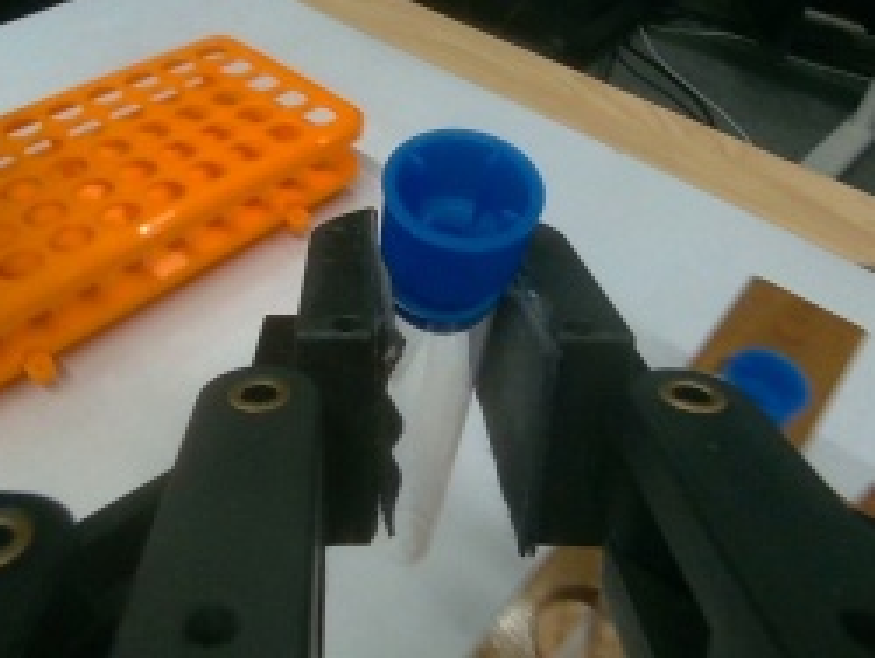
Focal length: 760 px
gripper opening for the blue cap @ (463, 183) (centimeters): 1.3
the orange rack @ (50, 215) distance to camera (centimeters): 32.2
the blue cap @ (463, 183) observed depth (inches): 2.8
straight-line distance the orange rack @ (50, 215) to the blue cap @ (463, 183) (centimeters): 28.6
